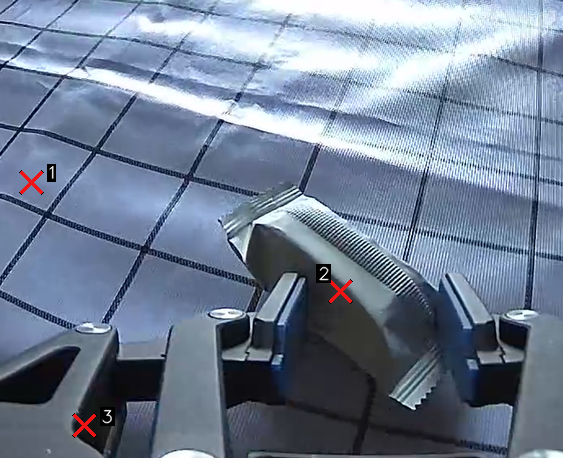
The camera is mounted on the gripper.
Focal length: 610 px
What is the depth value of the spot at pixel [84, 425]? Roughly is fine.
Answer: About 3in
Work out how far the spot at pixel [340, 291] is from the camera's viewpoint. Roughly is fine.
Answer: About 5in
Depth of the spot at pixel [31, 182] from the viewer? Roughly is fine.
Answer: About 8in
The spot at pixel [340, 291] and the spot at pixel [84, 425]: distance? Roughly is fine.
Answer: About 3in
